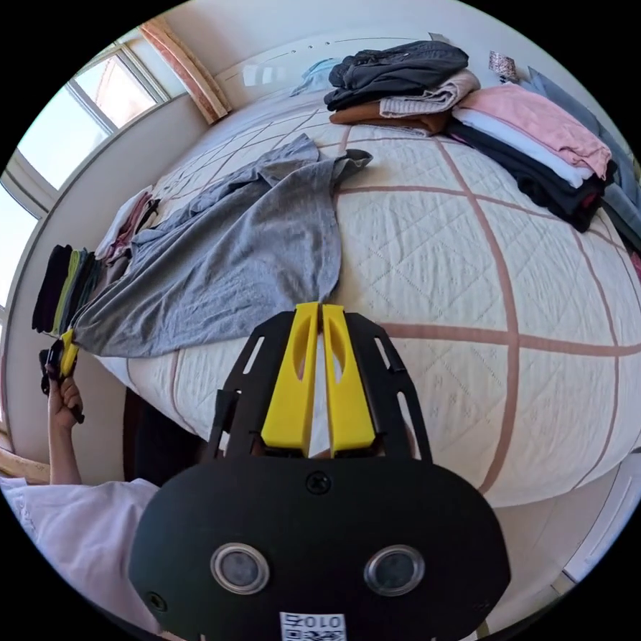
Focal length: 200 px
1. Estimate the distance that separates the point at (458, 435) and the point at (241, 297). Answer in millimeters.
236 millimeters
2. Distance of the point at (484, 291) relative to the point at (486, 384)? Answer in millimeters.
78 millimeters
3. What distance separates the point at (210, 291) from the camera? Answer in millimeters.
224 millimeters
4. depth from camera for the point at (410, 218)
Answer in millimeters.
188 millimeters
